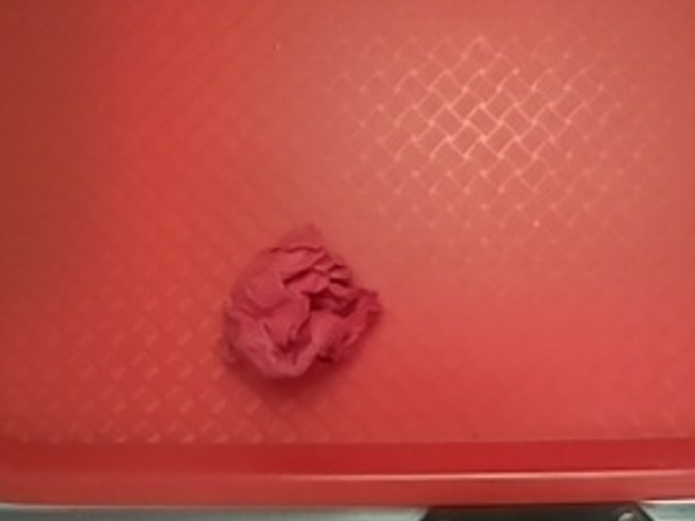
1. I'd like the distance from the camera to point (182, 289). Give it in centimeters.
29.7 centimeters
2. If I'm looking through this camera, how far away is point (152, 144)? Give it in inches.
11.9 inches
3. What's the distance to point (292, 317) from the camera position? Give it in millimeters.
264 millimeters
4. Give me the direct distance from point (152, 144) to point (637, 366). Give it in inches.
7.2 inches
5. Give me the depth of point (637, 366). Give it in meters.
0.279 meters
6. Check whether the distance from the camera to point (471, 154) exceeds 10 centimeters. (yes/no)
Yes
